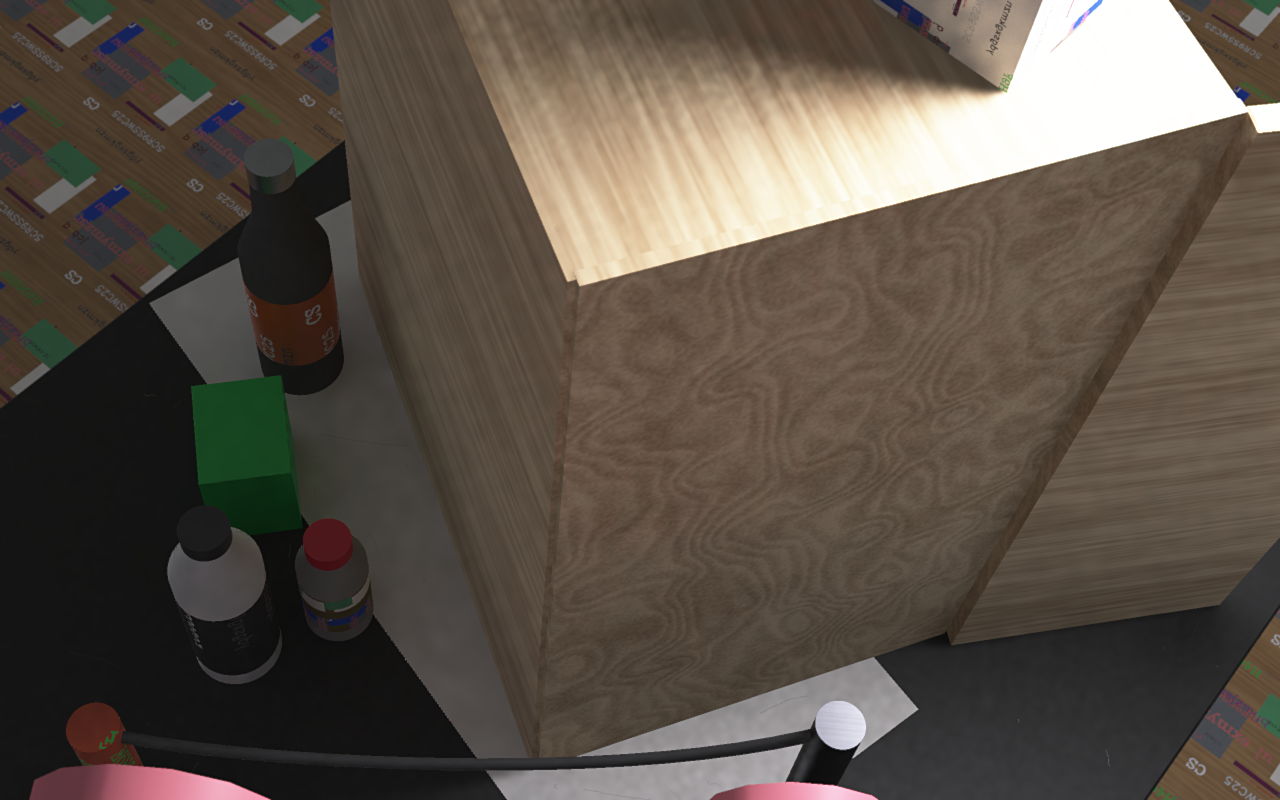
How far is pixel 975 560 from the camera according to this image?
1.06m

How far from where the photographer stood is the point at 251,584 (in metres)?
1.01

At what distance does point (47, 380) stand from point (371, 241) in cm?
26.7

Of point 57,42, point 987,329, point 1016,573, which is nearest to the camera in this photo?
point 987,329

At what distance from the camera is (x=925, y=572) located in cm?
104.1

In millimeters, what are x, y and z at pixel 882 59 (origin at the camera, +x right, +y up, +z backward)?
(101, 141, -701)

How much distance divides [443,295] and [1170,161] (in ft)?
1.28

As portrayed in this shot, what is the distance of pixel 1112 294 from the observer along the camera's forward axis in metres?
0.80

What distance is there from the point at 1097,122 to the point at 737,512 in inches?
10.84

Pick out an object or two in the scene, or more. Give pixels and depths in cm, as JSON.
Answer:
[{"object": "block", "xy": [247, 454], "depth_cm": 110.0}]

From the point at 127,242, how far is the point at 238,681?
1436 millimetres

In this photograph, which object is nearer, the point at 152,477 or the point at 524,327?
the point at 524,327

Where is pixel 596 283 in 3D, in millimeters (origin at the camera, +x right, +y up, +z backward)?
(-16, 44, -631)

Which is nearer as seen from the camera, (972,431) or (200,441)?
(972,431)

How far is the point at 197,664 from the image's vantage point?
1.11 meters

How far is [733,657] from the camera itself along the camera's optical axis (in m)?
1.04

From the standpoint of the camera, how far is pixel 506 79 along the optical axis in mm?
679

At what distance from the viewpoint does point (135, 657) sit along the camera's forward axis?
1.11m
